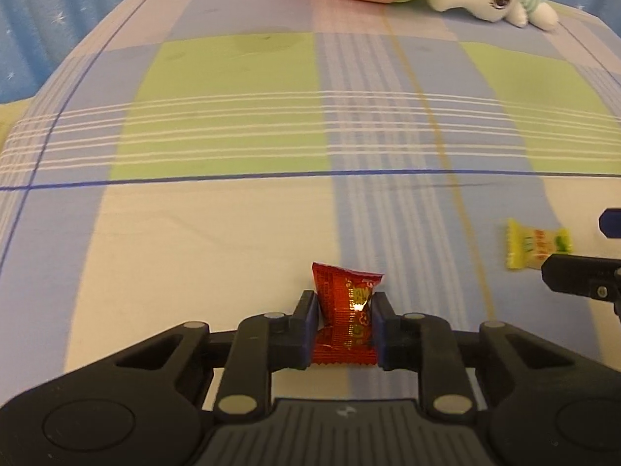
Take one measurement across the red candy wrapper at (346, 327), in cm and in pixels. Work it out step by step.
Actual span ≈ 4.1 cm
Edges: (346, 362), (347, 269)
Apparent span = √((347 − 346)² + (362 − 269)²) = 93 px
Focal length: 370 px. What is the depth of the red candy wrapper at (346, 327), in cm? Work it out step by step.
Depth = focal length × actual span ÷ apparent span = 370 × 4.1 ÷ 93 = 16.3 cm
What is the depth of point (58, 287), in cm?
16.2
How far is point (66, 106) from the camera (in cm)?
24.6
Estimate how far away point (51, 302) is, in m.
0.157
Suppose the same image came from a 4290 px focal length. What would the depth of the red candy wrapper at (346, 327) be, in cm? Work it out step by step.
Depth = focal length × actual span ÷ apparent span = 4290 × 4.1 ÷ 93 = 189.1 cm
